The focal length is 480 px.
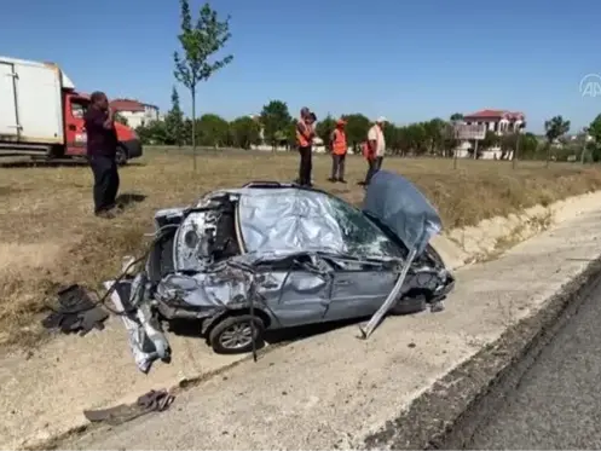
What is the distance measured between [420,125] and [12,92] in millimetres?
46872

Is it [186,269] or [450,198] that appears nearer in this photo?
[186,269]

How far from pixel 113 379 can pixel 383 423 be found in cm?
252

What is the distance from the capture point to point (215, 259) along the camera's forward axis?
17.0ft

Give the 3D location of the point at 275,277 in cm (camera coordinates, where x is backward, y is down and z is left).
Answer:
(-477, 51, 25)

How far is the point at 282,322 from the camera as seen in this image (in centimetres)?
502

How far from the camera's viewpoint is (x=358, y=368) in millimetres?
4577

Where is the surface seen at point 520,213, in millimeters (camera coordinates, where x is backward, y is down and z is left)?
(-15756, -395, -7213)

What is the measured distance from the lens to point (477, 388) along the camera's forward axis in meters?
4.12

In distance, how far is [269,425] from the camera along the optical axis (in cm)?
368

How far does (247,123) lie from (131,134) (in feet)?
120

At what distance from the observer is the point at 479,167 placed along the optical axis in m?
28.7

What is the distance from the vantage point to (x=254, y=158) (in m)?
26.4

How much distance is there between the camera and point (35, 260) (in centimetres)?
630

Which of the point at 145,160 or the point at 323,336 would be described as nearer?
the point at 323,336

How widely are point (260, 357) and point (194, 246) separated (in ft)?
4.64

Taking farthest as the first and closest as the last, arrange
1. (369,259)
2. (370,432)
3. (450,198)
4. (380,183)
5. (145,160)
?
(145,160) → (450,198) → (380,183) → (369,259) → (370,432)

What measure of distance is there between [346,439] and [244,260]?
1973 millimetres

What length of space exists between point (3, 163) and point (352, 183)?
11.5m

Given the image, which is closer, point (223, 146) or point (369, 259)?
point (369, 259)

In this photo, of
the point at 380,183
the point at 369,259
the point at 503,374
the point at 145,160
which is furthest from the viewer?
the point at 145,160

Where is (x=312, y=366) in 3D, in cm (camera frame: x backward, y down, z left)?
(-465, 136, -12)

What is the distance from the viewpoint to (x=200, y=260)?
515 cm
